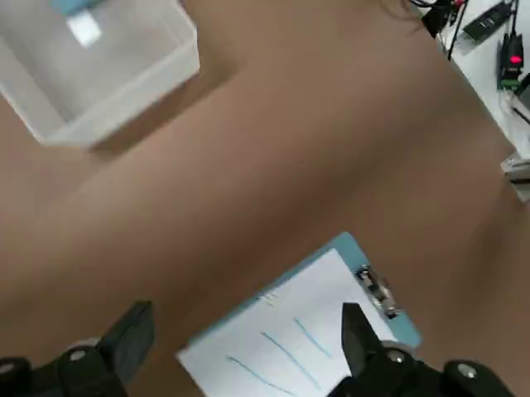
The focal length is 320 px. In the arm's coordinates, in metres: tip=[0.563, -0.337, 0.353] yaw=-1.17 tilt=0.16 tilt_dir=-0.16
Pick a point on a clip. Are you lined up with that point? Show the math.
Clip: pixel (376, 292)
Spot straight below the gripper: (245, 236)
Gap right in the image ≈ 0.210 m
Gap up in the image ≈ -0.090 m
Image right, in the arm's axes = (cos(yaw), sin(yaw)) = (cos(-1.17), sin(-1.17)) = (0.390, -0.921)
Image up, in the arm's axes = (-sin(yaw), cos(yaw)) = (0.921, 0.390)
Move = gap right × image right + gap up × image up = 0.210 × (0.390, -0.921) + (-0.090) × (0.921, 0.390) = (-0.001, -0.229) m
Goal = tip + move = (0.563, -0.337) + (-0.001, -0.229) = (0.562, -0.566) m
Distance to move = √((-0.001)² + (-0.229)²) = 0.229 m
Lined up (within 0.02 m)? 0.229 ≥ 0.02, so no
